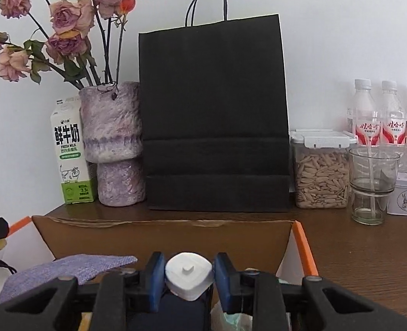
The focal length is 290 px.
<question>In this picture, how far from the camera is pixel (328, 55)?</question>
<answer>About 496 mm</answer>
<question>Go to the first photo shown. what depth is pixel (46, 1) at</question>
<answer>About 581 mm</answer>
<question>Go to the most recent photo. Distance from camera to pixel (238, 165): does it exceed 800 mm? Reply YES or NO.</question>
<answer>NO</answer>
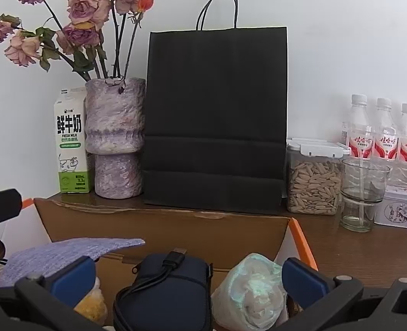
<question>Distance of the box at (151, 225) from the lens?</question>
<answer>About 311 mm</answer>
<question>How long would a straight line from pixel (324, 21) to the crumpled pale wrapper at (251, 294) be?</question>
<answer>About 557 mm</answer>
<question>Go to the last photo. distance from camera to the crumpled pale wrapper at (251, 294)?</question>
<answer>About 194 mm</answer>
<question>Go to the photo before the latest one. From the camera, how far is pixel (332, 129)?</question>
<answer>About 527 mm</answer>
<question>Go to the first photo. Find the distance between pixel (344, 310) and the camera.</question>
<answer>About 70 mm</answer>
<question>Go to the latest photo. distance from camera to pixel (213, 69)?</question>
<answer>About 478 mm</answer>
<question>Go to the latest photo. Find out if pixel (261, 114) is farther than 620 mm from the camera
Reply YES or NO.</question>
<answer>NO</answer>
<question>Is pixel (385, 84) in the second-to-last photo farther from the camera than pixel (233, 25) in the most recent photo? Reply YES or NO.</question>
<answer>NO</answer>
